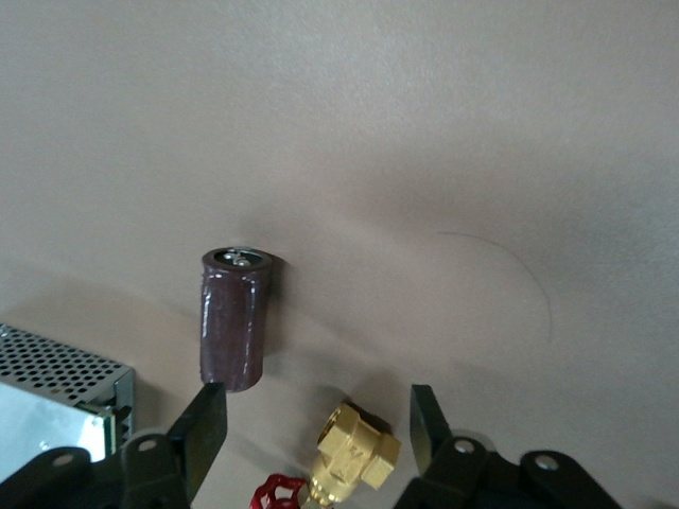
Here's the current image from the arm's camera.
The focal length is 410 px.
Question: Which is positioned farther from the gripper's fingertips, the electrolytic capacitor or the perforated metal box located at (53, 398)?
Answer: the perforated metal box

Question: Which direction on screen, down or up, brings the electrolytic capacitor to the brass valve?
Answer: down

Question: gripper close to the brass valve: should it move right or left to line up?
Answer: right

Question: After the gripper moves 4 cm in its pointing direction, are the fingertips beyond the point level with the brass valve?
Answer: yes

